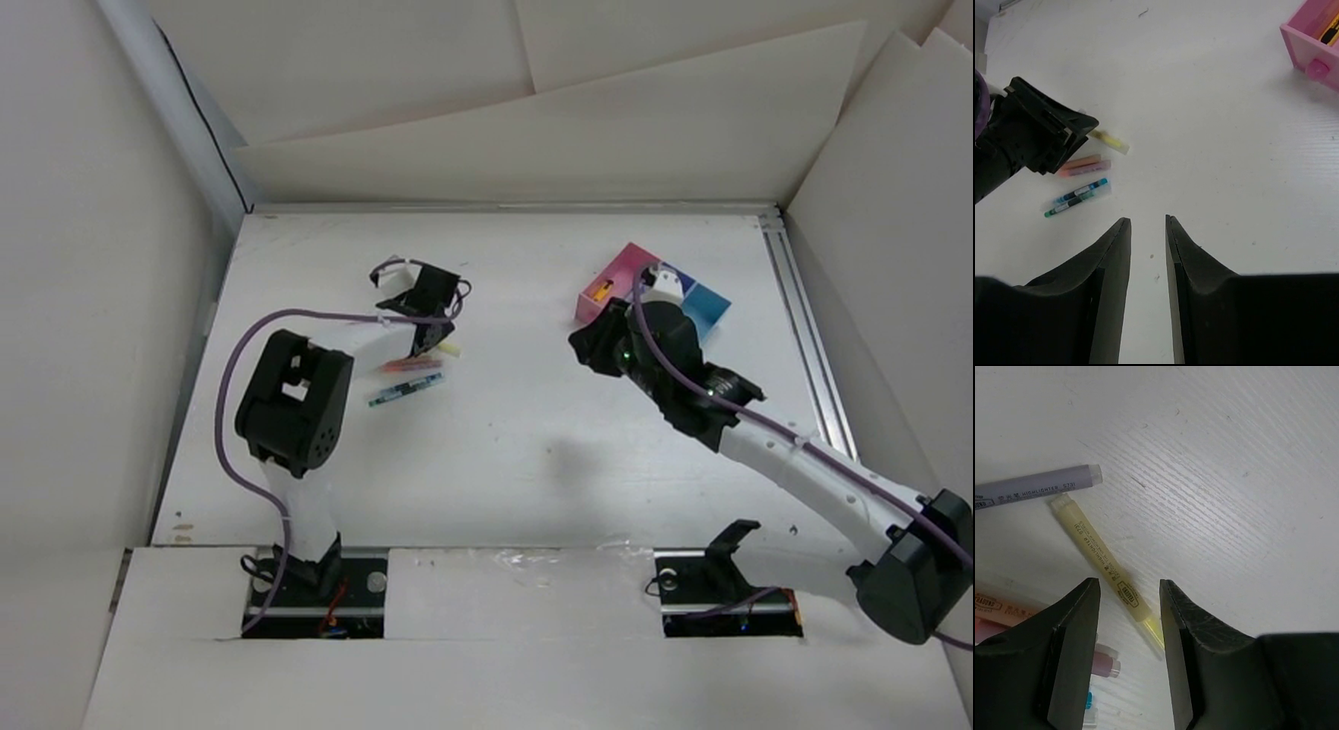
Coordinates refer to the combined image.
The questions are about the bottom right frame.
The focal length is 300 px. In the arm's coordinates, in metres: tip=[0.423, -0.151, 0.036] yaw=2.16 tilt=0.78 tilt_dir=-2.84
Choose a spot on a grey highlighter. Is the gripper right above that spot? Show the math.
Grey highlighter: pixel (1009, 496)
Spot straight below the gripper: (1122, 578)
Gap right in the image ~ -0.054 m
Gap up in the image ~ 0.043 m
Image right, in the arm's axes = (cos(yaw), sin(yaw)) = (cos(2.16), sin(2.16)) = (-0.556, 0.831)
Image up, in the arm's axes = (-sin(yaw), cos(yaw)) = (-0.831, -0.556)
Move = gap right * image right + gap up * image up = -0.054 * (-0.556, 0.831) + 0.043 * (-0.831, -0.556) = (-0.006, -0.069) m
Target = tip + move = (0.423, -0.151) + (-0.006, -0.069) = (0.417, -0.220) m
Distance to move = sqrt((-0.006)**2 + (-0.069)**2) = 0.069 m
Lined up (within 0.02 m)? 0.069 >= 0.02, so no
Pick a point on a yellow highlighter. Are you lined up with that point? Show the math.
Yellow highlighter: pixel (1101, 562)
Spot straight below the gripper: (1122, 578)
Gap right in the image ~ -0.011 m
Gap up in the image ~ 0.009 m
Image right, in the arm's axes = (cos(yaw), sin(yaw)) = (cos(2.16), sin(2.16)) = (-0.556, 0.831)
Image up, in the arm's axes = (-sin(yaw), cos(yaw)) = (-0.831, -0.556)
Move = gap right * image right + gap up * image up = -0.011 * (-0.556, 0.831) + 0.009 * (-0.831, -0.556) = (-0.001, -0.014) m
Target = tip + move = (0.423, -0.151) + (-0.001, -0.014) = (0.422, -0.165) m
Distance to move = sqrt((-0.001)**2 + (-0.014)**2) = 0.014 m
Lined up (within 0.02 m)? 0.014 < 0.02, so yes
